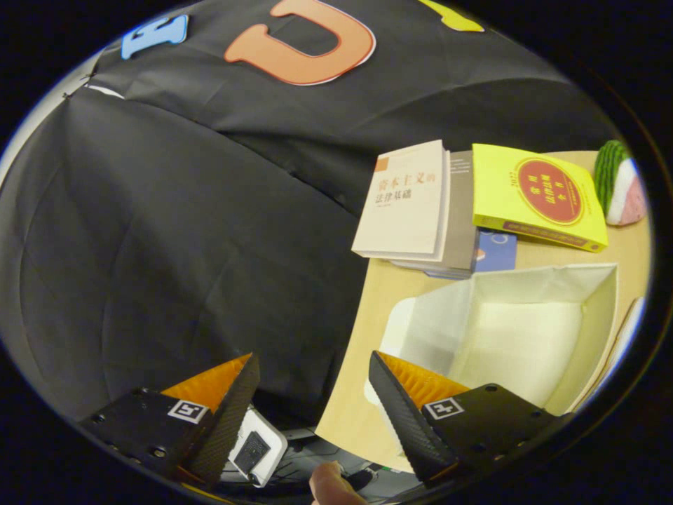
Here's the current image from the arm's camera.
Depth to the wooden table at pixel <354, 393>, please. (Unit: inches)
15.9 in.
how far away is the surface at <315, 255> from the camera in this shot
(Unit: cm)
76.7 cm.
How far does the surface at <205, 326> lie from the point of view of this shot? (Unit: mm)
562 mm.
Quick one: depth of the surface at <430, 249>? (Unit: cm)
32.6 cm.
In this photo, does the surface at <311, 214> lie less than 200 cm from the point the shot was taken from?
Yes.
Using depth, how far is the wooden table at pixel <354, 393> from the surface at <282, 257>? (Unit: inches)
19.5 in.
